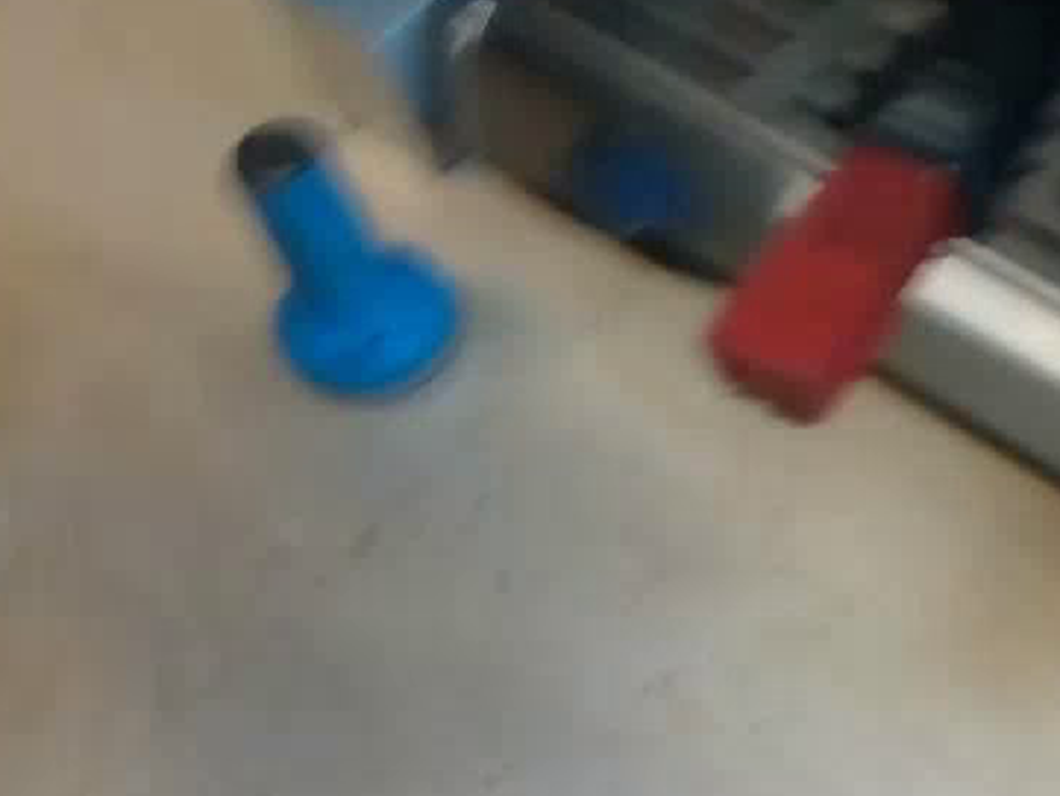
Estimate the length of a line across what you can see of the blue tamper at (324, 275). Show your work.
Actual size: about 7.1 cm
Edge pixels: (241, 188), (426, 381)
Size in pixels = sqrt((426 - 241)^2 + (381 - 188)^2) = 267 px
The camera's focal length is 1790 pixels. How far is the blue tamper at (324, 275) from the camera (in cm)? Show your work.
Distance from the camera = focal length * actual size / size in pixels = 1790 * 7.1 / 267 = 47.6 cm
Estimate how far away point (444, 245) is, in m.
0.524
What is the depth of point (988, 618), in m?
0.433
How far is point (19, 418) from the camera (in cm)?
50.7
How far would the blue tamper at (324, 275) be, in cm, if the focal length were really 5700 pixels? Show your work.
Distance from the camera = focal length * actual size / size in pixels = 5700 * 7.1 / 267 = 151.6 cm
